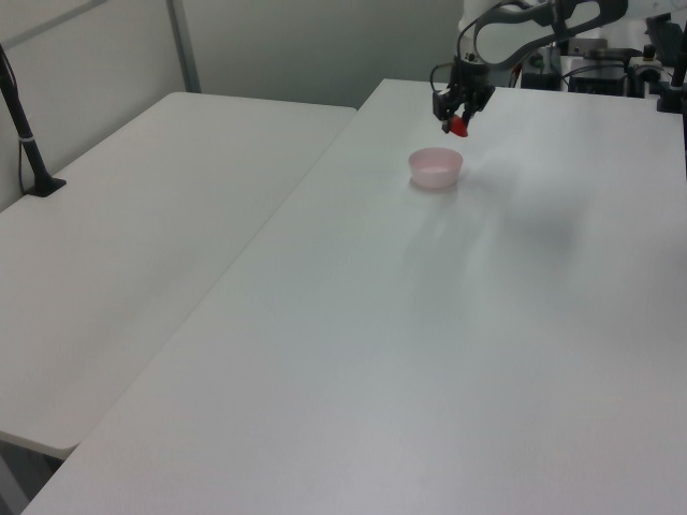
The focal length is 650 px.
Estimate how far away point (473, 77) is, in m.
1.270
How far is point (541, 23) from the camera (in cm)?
103.4
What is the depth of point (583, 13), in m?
0.994
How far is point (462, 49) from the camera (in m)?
1.237
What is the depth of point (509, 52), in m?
1.083
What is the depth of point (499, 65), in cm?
111.3
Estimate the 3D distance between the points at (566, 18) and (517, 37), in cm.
8.1
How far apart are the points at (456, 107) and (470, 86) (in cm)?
6.3
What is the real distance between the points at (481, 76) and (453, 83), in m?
0.057
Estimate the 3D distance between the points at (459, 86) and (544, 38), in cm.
27.3
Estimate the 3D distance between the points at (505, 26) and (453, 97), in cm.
25.9
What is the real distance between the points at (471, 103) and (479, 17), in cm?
20.4
